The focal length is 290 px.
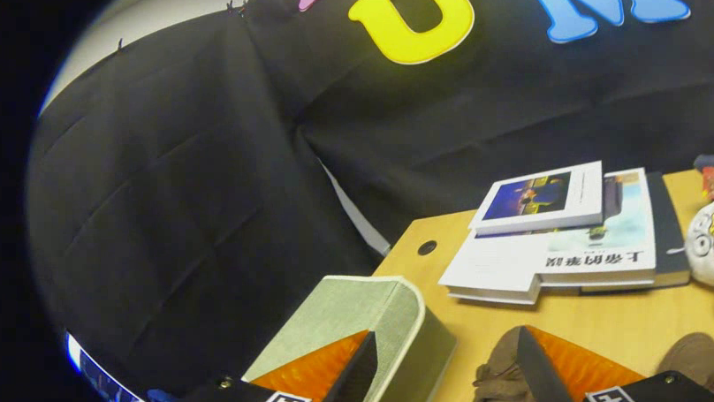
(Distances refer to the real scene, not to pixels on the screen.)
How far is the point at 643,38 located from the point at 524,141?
407 mm

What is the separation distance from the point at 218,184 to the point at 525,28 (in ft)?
3.41

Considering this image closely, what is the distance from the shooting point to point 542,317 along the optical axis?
326 mm

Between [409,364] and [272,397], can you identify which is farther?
[409,364]

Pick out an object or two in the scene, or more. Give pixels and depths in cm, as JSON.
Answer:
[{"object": "green storage box", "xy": [396, 331], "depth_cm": 33.5}]

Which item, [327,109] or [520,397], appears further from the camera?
[327,109]

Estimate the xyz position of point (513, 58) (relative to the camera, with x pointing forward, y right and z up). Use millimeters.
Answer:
(485, 301, 362)

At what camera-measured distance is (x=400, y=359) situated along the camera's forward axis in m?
0.28

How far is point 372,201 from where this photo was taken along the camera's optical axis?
109.9 centimetres

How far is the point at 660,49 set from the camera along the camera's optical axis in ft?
0.76

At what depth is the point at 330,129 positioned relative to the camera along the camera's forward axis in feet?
3.33

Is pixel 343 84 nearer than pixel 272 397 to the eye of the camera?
No

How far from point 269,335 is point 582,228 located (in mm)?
1037

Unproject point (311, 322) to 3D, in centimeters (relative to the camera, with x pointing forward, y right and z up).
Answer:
(46.2, -9.2, -23.4)

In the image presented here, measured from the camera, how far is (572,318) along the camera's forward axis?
11.24 inches

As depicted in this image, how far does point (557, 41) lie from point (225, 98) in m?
1.12

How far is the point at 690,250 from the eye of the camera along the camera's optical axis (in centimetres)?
16.2

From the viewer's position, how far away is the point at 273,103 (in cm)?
110.2
